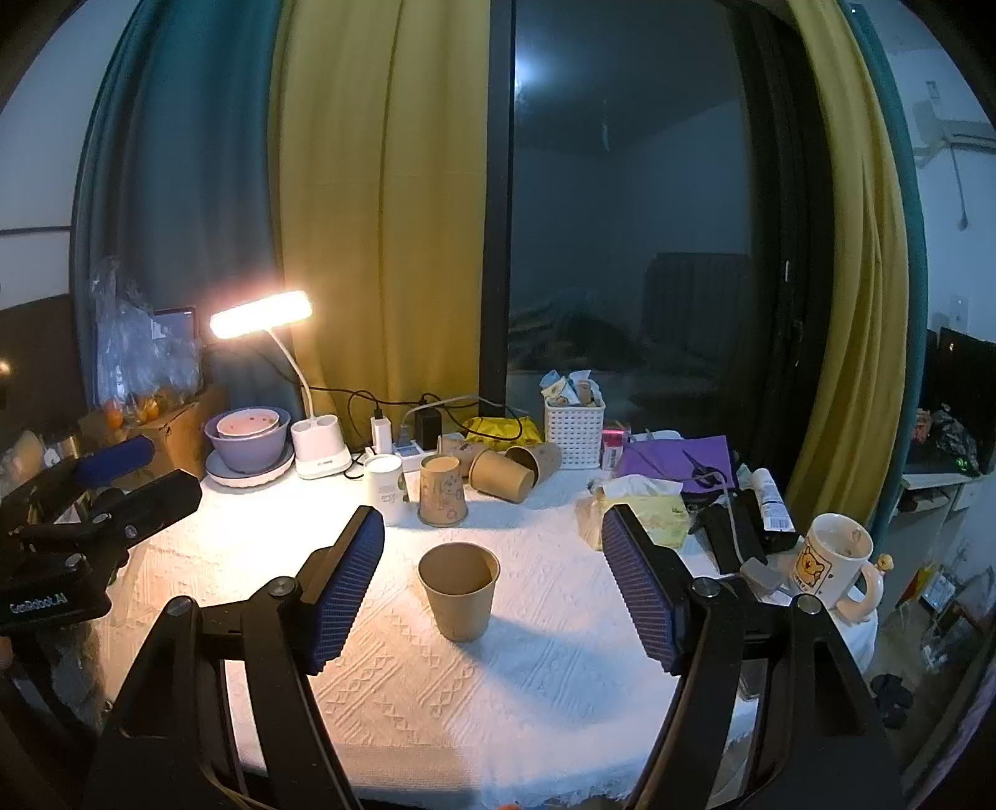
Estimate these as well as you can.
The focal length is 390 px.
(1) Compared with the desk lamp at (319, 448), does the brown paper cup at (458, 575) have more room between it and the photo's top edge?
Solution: yes
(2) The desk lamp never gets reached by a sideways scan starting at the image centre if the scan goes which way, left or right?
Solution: right
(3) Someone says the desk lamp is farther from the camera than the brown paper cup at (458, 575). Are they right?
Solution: yes
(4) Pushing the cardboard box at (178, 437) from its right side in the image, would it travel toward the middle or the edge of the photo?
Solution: the edge
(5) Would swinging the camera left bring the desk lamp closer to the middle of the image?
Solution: yes
